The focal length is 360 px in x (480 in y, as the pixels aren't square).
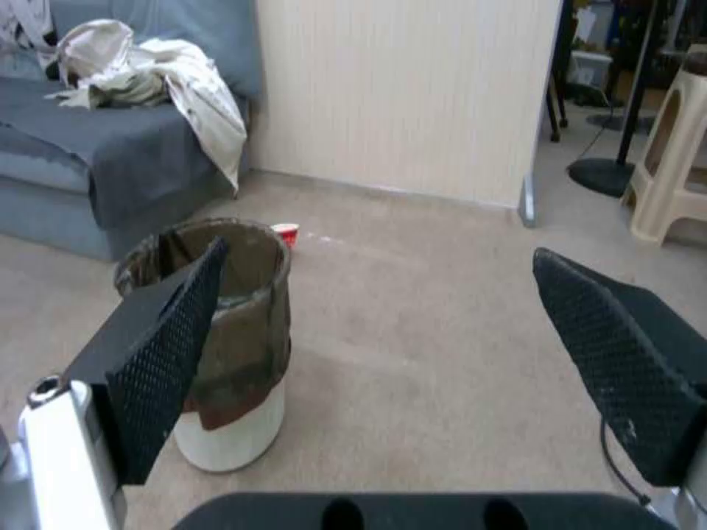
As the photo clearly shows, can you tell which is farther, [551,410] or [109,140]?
[109,140]

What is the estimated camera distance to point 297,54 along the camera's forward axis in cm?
146.5

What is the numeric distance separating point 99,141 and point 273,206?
1.929 feet

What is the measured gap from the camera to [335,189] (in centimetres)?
155.9

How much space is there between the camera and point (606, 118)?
2861 mm

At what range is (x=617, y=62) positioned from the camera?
133.75 inches

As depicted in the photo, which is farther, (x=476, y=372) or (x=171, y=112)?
(x=171, y=112)

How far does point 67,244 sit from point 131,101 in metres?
0.406

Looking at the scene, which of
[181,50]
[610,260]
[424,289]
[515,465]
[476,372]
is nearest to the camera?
[515,465]

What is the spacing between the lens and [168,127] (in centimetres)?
113.2

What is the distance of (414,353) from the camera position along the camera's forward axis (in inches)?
32.35

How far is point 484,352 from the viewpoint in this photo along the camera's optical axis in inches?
32.79

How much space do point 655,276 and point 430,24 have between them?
0.974m

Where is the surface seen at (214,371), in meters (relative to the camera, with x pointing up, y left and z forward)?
(-0.106, 0.191, 0.487)

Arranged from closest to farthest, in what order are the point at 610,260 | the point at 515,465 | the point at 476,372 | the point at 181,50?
the point at 515,465 < the point at 476,372 < the point at 610,260 < the point at 181,50

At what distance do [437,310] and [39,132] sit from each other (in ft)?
3.678

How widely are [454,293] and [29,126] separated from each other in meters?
1.227

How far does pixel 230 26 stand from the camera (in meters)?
1.370

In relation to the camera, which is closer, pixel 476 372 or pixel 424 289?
pixel 476 372

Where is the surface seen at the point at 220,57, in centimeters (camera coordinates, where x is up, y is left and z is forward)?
(60.9, 52.2, 138.2)

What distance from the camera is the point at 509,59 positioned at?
1.301 metres

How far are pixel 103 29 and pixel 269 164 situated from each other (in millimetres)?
707

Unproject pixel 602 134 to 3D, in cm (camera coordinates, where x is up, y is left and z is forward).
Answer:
(70.0, -172.3, 249.2)
